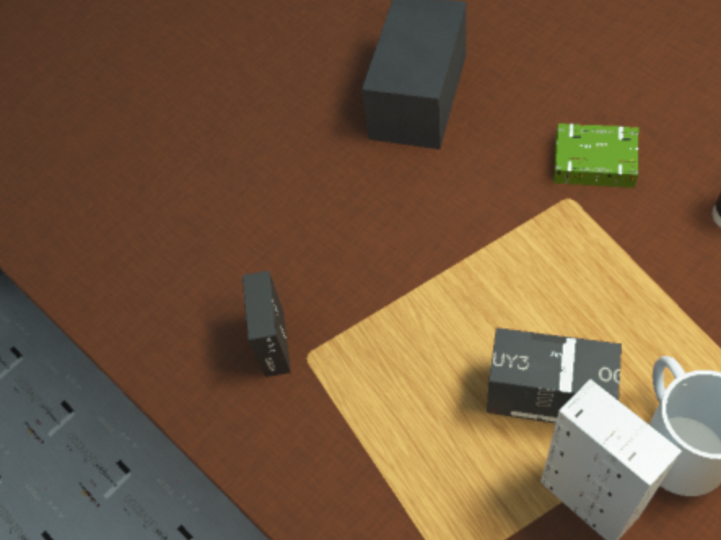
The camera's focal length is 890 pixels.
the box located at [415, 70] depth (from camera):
1055 mm
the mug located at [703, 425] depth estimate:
901 mm
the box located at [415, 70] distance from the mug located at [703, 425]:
499 mm
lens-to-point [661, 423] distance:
807 mm
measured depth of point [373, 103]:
1066 mm
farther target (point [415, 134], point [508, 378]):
point [415, 134]
